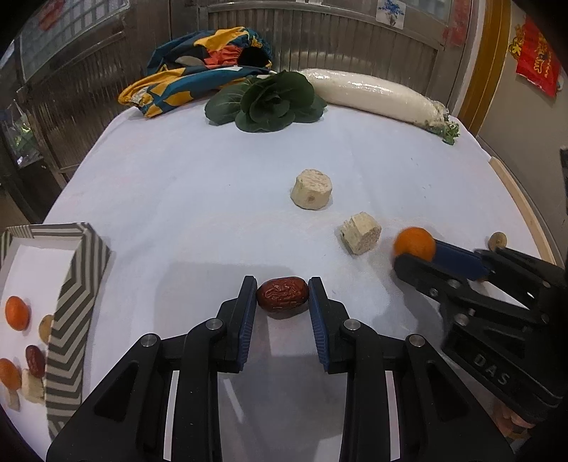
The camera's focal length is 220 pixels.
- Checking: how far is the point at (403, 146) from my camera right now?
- ~26.3 cm
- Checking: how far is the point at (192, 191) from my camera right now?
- ~18.8 cm
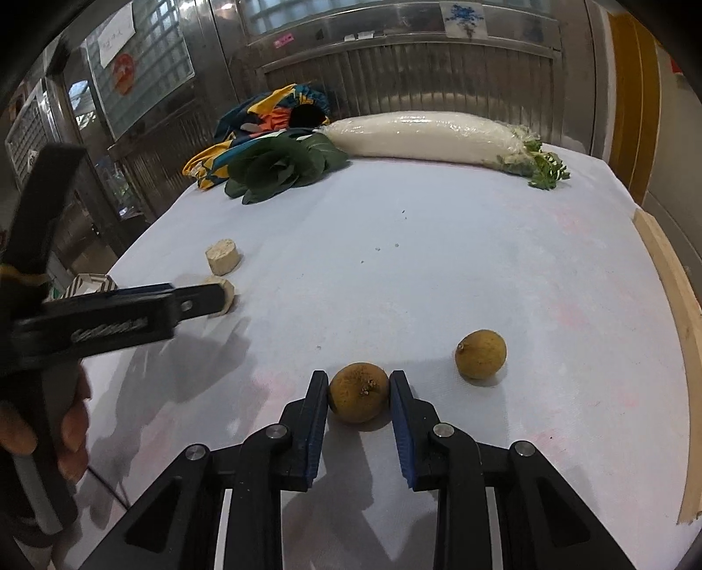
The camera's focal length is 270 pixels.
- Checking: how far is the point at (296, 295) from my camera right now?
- ~18.8 cm
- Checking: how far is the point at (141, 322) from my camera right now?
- ~9.0 cm
